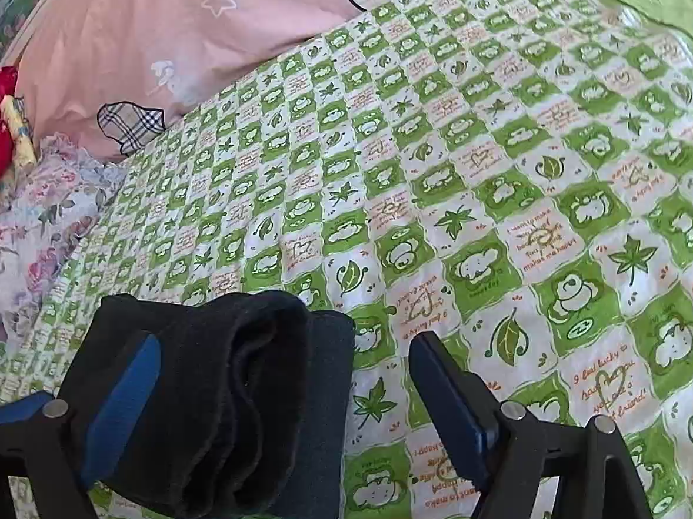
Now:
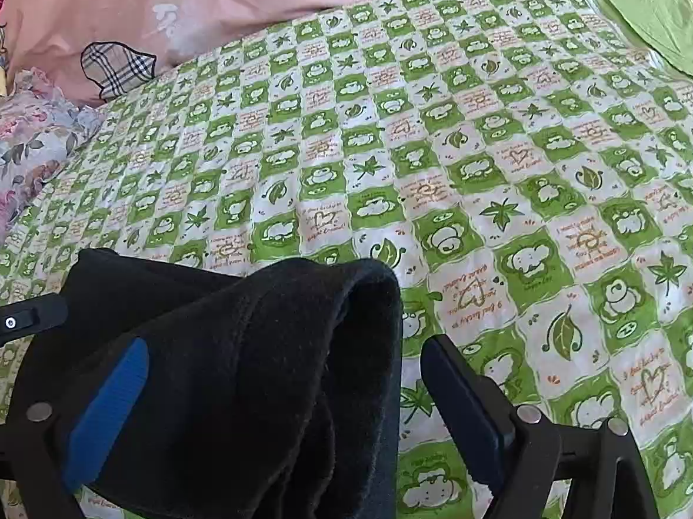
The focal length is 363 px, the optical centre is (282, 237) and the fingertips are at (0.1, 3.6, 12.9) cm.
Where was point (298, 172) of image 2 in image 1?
[283, 207]
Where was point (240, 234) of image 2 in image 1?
[236, 269]
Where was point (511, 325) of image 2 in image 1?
[456, 333]
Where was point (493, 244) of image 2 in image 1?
[443, 254]
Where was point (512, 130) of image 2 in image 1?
[475, 132]
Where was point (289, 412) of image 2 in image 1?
[206, 412]
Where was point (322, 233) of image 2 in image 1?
[299, 261]
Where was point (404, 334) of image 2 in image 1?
[361, 348]
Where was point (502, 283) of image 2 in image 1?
[449, 292]
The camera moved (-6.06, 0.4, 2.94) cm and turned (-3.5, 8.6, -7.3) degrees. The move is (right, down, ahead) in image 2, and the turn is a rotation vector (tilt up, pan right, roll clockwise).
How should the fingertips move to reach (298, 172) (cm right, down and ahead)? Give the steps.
Same point in image 1: (283, 207)
Lens distortion: small
Corrected for the turn = (283, 207) rotated by (3.5, -8.6, 7.3) degrees = (233, 181)
Shift in x = 233 - 298 = -65 px
Pixels from centre = 233 - 282 = -49 px
Depth = (focal length * move right - pixels from centre * move ahead) / shift = (363 * (-6.06) - (-49) * 2.94) / (-65) = (-2199.78 - (-144.06)) / (-65) = -2055.72 / (-65) = 31.6 cm
Right of the camera = (x - centre x) * depth / focal length = (298 - 282) * 31.6 / 363 = 1.4 cm
Down from the camera = (y - centre y) * depth / focal length = (172 - 237) * 31.6 / 363 = -5.7 cm
Offset = (right, down, depth) - fingertips = (1.4, -5.7, 31.6) - (0.1, 3.6, 12.9) = (1.3, -9.3, 18.7) cm
Would the fingertips close on that exact spot? no
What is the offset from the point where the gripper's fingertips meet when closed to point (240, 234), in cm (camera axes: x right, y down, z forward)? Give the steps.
Same point in image 1: (236, 269)
Lens distortion: small
Corrected for the turn = (236, 269) rotated by (3.5, -8.6, 7.3) degrees = (177, 238)
Shift in x = 177 - 240 = -63 px
Pixels from centre = 177 - 282 = -105 px
Depth = (focal length * move right - pixels from centre * move ahead) / shift = (363 * (-6.06) - (-105) * 2.94) / (-63) = (-2199.78 - (-308.7)) / (-63) = -1891.08 / (-63) = 30.0 cm
Right of the camera = (x - centre x) * depth / focal length = (240 - 282) * 30.0 / 363 = -3.5 cm
Down from the camera = (y - centre y) * depth / focal length = (234 - 237) * 30.0 / 363 = -0.2 cm
Offset = (right, down, depth) - fingertips = (-3.5, -0.2, 30.0) - (0.1, 3.6, 12.9) = (-3.6, -3.8, 17.1) cm
Would the fingertips close on that exact spot? no
